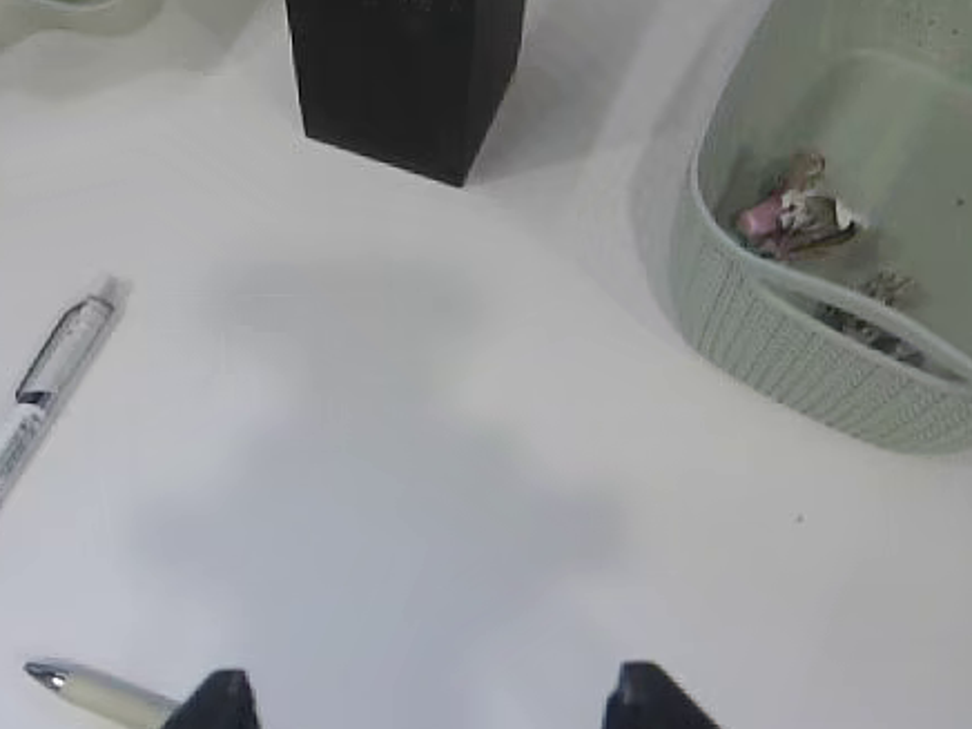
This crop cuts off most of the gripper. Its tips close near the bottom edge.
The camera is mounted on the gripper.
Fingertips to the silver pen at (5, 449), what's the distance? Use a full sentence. Distance from the claw tips to the silver pen at (5, 449) is estimated at 317 mm.
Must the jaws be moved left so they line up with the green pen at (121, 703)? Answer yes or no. Yes
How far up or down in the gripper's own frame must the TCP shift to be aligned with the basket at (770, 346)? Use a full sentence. In the gripper's frame, the vertical correction needed to align with the basket at (770, 346) is 43 mm down.
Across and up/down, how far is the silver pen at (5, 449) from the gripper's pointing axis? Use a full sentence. To center the silver pen at (5, 449) on the tool axis, the gripper moves 147 mm left and 85 mm down.
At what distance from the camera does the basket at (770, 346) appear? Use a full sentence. Seen from the camera, the basket at (770, 346) lies at a depth of 370 mm.
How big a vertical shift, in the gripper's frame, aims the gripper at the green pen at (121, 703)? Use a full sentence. The up/down move of the end effector in its own frame that lines it up with the green pen at (121, 703) is 150 mm down.
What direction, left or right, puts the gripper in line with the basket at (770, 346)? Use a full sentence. The basket at (770, 346) lies to the gripper's right.
